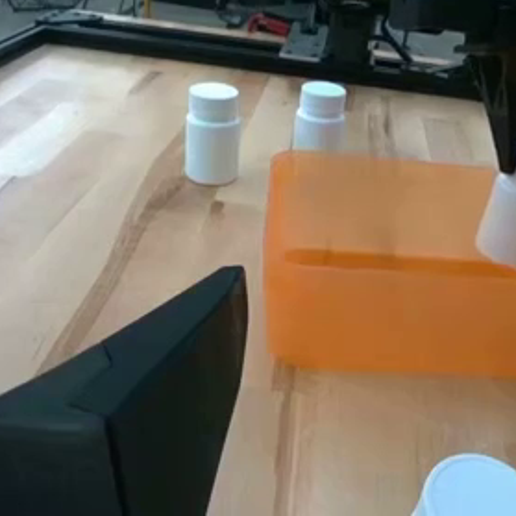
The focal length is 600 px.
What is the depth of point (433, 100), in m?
0.692
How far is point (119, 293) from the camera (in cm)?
33.0
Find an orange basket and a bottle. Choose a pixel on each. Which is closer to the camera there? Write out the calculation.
Orange basket: pixel (391, 302), depth ≈ 28.2 cm
Bottle: pixel (215, 121), depth ≈ 42.9 cm
Comparison: 28.2 < 42.9
Answer: orange basket
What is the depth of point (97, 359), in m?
0.070
